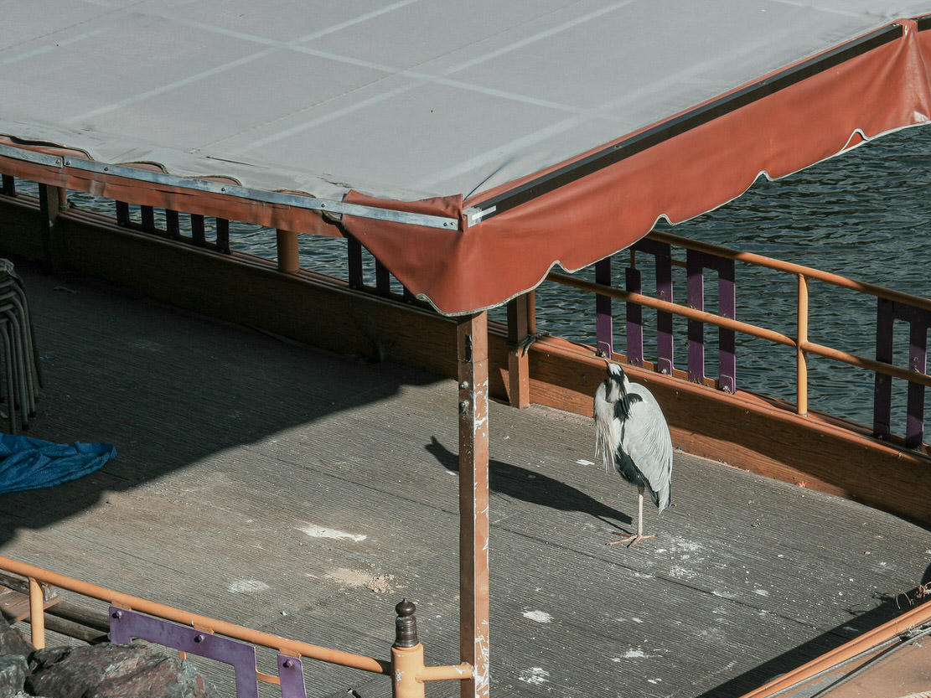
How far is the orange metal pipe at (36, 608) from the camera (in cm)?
1410.2
